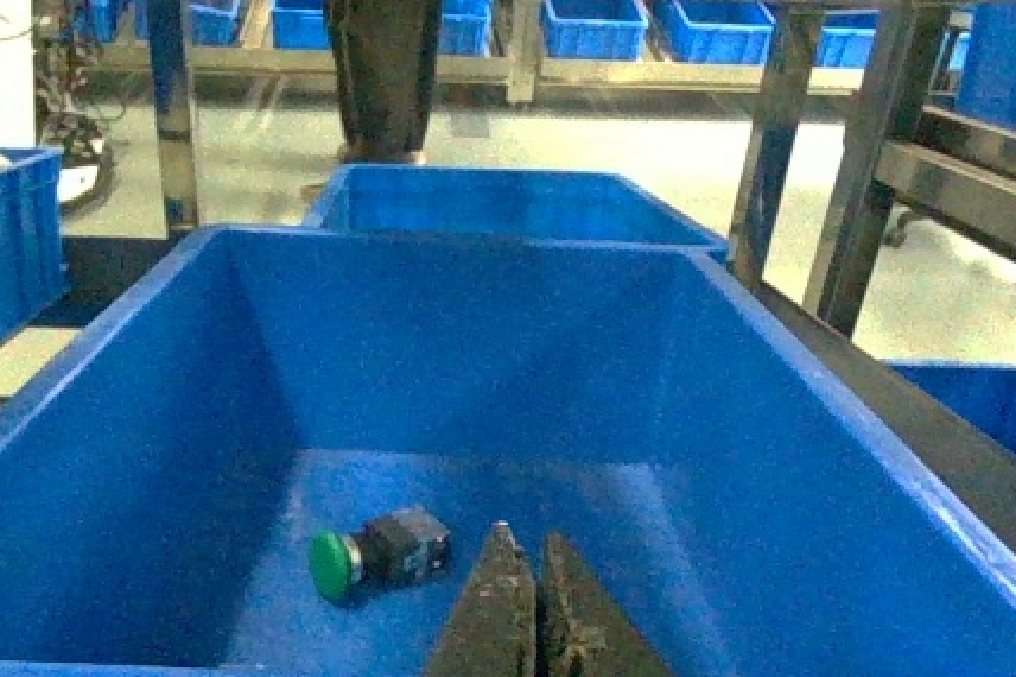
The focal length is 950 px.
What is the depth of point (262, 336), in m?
0.689
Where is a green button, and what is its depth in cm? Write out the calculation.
Pixel: (331, 559)
Edge pixels: (321, 533), (343, 598)
Size in pixels = √((343 − 321)² + (598 − 533)²) = 69 px
Actual size ≈ 3.9 cm
Depth = focal length × actual size / size in pixels = 950 × 3.9 / 69 = 53.7 cm
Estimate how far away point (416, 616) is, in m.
0.538
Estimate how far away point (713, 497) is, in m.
0.561
